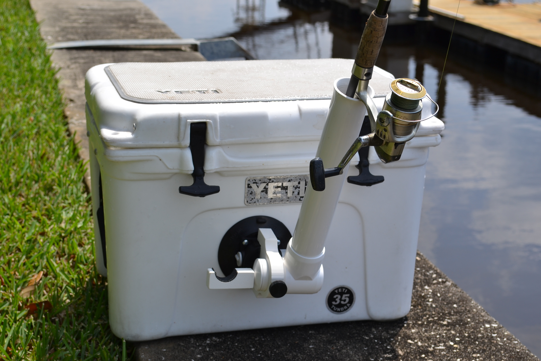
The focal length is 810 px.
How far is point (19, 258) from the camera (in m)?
1.571
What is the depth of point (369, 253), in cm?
131.5
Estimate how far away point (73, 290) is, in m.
1.479
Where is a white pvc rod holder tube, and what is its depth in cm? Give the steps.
Position in the image: (326, 199)
Endpoints: (298, 279), (349, 79)
Apparent span = sqrt((349 - 298)**2 + (279 - 79)**2) = 206 px
Actual span ~ 29.2 cm
Depth = focal length * actual span / apparent span = 810 * 29.2 / 206 = 114.8 cm
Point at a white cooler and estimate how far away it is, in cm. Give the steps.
Position in the image: (251, 194)
Endpoints: (91, 162), (416, 235)
Apparent span = sqrt((416 - 91)**2 + (235 - 162)**2) = 333 px
Actual span ~ 51.6 cm
Depth = focal length * actual span / apparent span = 810 * 51.6 / 333 = 125.5 cm
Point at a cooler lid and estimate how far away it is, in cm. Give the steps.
Position in the image: (232, 80)
Endpoints: (111, 80), (386, 78)
Apparent span = sqrt((386 - 111)**2 + (80 - 78)**2) = 275 px
Actual span ~ 44.7 cm
Depth = focal length * actual span / apparent span = 810 * 44.7 / 275 = 131.7 cm
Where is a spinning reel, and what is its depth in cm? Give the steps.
Position in the image: (381, 127)
Endpoints: (313, 188), (426, 89)
Apparent span = sqrt((426 - 313)**2 + (188 - 89)**2) = 150 px
Actual span ~ 18.9 cm
Depth = focal length * actual span / apparent span = 810 * 18.9 / 150 = 102.1 cm
